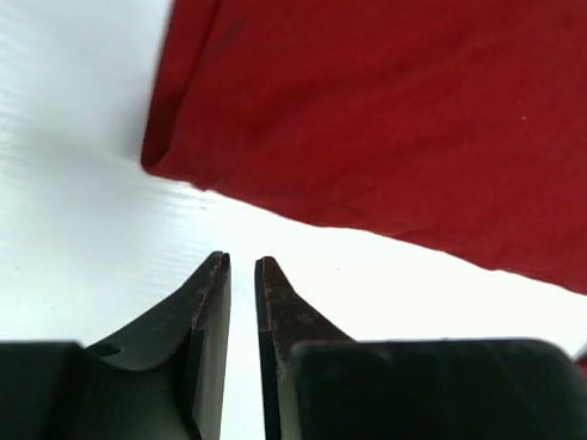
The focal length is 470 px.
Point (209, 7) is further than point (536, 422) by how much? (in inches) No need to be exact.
It's 5 in deeper.
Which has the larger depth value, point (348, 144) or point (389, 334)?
Point (389, 334) is the farther one.
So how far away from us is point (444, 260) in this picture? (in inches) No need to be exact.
It's 10 in away.
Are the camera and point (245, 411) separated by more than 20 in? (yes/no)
No.
